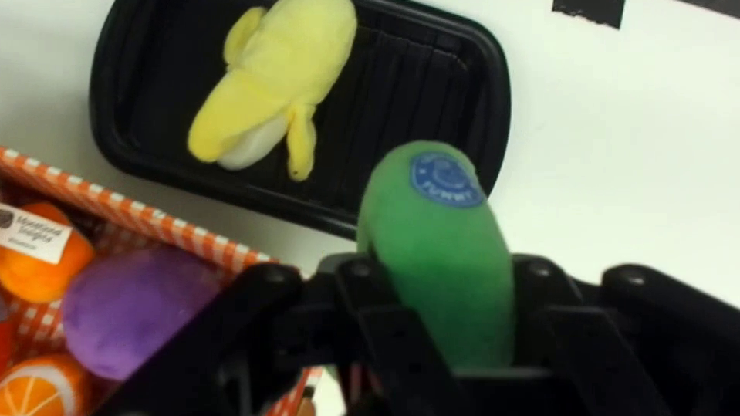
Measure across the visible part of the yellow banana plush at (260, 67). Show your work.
Real size ≈ 6.6 cm
Opposite edges: (223, 55), (328, 90)
Size in pixels = √((328 − 223)² + (90 − 55)²) = 111 px
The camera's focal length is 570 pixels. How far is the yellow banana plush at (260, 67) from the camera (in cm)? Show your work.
Distance from the camera = focal length × real size / size in pixels = 570 × 6.6 / 111 = 33.9 cm
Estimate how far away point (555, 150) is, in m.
0.384
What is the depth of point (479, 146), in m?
0.356
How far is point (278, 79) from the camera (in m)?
0.313
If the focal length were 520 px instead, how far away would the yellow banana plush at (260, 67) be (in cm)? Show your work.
Distance from the camera = focal length × real size / size in pixels = 520 × 6.6 / 111 = 30.9 cm
